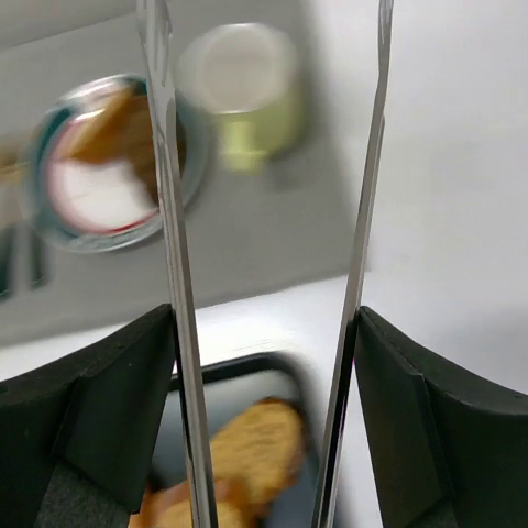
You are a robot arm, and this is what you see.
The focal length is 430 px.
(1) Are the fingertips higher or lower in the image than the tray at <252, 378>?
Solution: higher
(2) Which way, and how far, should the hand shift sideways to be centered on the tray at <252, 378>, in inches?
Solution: left 0.8in
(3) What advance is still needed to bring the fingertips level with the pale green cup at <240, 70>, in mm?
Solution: 269mm
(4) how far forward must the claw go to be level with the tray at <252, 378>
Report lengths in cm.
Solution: 9.5cm
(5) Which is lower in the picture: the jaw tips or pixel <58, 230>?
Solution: the jaw tips
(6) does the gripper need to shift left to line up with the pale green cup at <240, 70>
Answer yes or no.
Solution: yes
